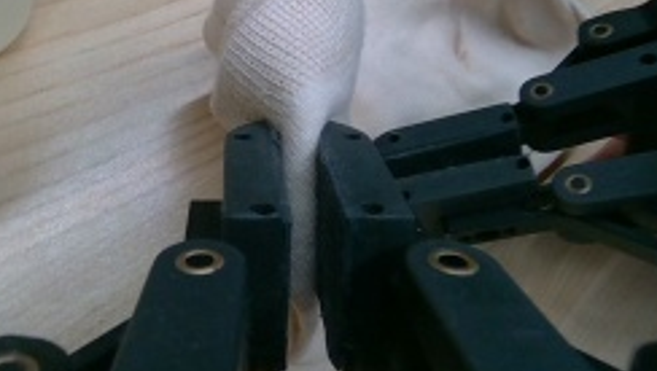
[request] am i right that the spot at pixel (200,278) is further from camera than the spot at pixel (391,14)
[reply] No
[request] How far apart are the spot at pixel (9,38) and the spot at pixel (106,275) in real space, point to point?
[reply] Approx. 2.7 inches
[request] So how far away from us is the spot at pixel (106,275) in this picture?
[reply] Approx. 5.1 inches
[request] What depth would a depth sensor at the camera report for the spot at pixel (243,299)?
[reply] Approx. 2.5 inches
